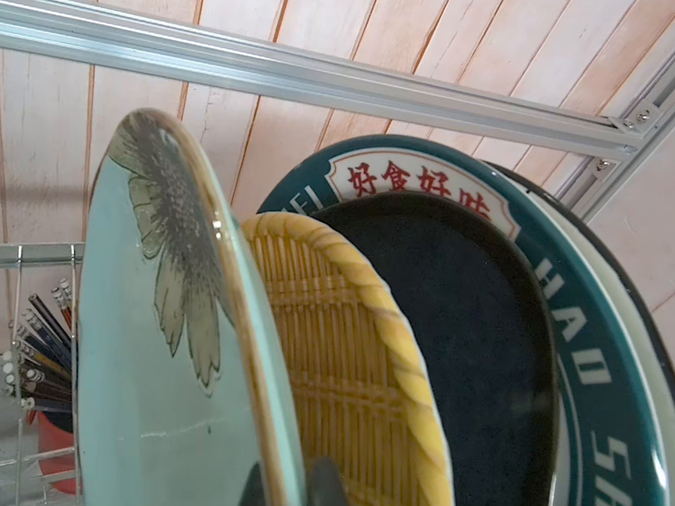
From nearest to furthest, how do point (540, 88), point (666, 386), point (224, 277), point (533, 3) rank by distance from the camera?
point (224, 277)
point (666, 386)
point (533, 3)
point (540, 88)

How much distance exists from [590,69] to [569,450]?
0.469m

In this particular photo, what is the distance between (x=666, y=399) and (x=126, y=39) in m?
0.336

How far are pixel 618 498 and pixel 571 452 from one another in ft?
0.048

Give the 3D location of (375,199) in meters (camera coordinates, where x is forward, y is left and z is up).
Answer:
(0.188, -0.014, 0.020)

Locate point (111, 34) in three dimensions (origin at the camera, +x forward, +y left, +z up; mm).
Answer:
(300, 155, 140)

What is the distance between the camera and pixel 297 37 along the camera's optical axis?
0.391 m

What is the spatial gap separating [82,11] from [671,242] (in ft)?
1.993

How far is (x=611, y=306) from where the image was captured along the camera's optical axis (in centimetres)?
13.9

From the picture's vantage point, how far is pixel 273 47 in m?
0.369

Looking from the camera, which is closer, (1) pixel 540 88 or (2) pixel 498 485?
(2) pixel 498 485

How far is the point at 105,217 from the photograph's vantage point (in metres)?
0.179

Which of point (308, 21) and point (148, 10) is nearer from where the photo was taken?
point (148, 10)

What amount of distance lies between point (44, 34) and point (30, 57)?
60 mm

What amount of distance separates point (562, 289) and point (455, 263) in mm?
36

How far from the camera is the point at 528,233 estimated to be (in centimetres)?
15.8

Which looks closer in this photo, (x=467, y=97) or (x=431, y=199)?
(x=431, y=199)

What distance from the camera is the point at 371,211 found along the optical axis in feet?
0.620

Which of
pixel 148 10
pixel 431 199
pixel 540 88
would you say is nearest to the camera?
pixel 431 199

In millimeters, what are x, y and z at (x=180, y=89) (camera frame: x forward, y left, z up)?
(390, 137, 133)

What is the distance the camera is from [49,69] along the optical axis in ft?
1.128

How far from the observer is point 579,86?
0.521 m

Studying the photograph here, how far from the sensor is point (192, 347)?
153 mm
